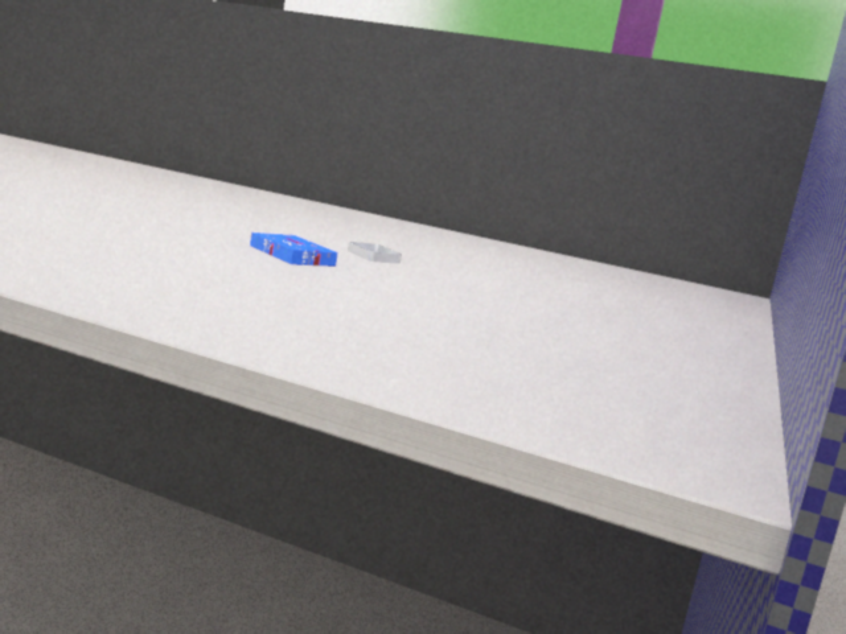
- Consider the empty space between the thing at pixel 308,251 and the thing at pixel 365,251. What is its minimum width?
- 80 mm
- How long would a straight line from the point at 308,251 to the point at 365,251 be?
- 136 mm
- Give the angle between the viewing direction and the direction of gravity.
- 78 degrees
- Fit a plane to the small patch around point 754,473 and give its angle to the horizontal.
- 0 degrees
